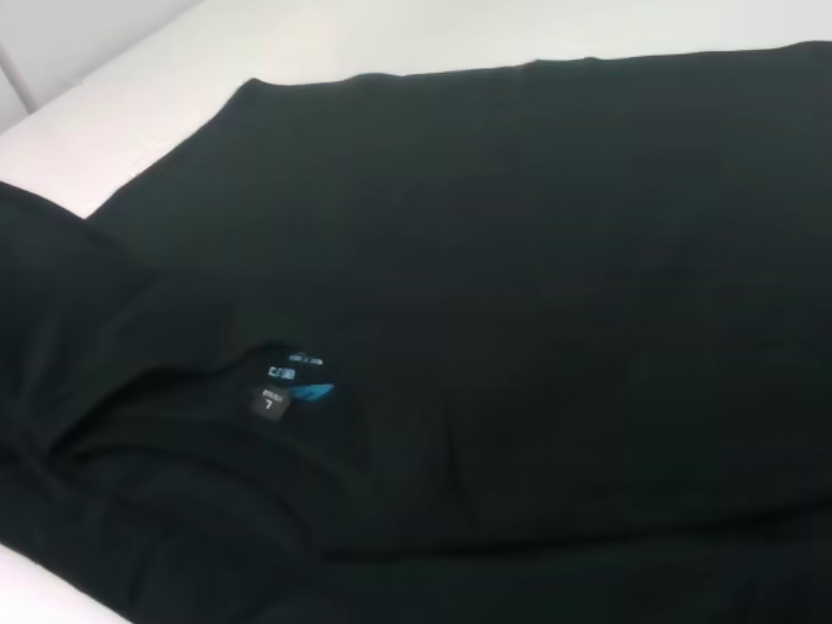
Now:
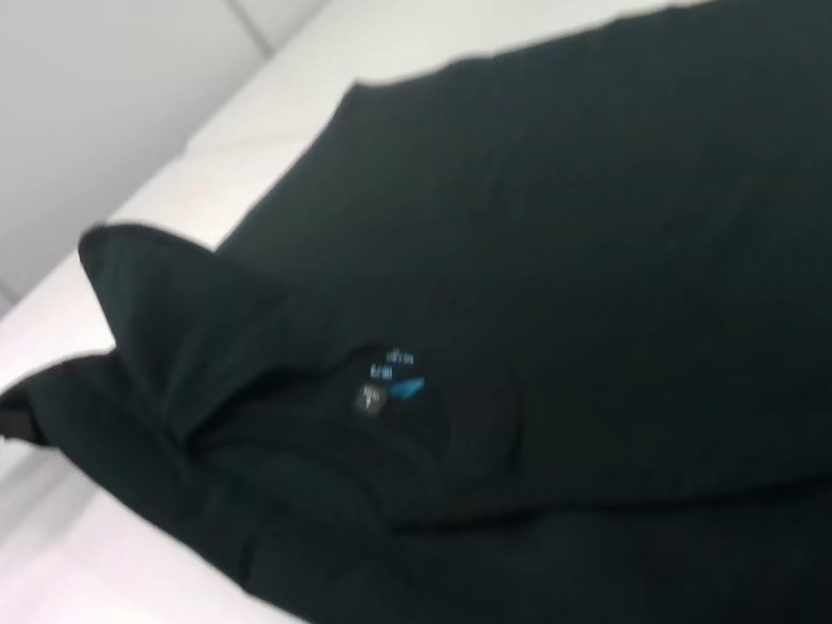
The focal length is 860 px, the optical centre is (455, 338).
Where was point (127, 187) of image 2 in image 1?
out of view
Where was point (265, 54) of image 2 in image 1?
[22, 114]
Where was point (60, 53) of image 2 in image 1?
out of view
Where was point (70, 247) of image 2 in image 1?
out of view
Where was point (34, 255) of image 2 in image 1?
out of view
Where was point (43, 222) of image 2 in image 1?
out of view
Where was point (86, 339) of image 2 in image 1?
out of view
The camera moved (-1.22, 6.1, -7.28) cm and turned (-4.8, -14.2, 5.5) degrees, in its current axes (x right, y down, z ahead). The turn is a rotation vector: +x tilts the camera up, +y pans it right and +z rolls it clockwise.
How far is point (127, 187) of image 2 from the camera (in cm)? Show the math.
Match in image 1: out of view, so can't triangulate
Estimated depth ≈ 95.3 cm
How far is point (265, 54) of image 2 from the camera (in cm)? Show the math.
Match in image 1: (22, 114)
Lens distortion: small
With the camera's turn undone = (22, 114) rotated by (4.8, 14.2, -5.5) degrees = (237, 89)
Shift in y = 89 - 54 = 35 px
Pixels from centre = 89 - 338 = -249 px
Depth = (focal length * move down - pixels from centre * move ahead) / shift = (860 * 6.1 - (-249) * (-7.28)) / 35 = (5246 - 1812.72) / 35 = 3433.28 / 35 = 98.1 cm
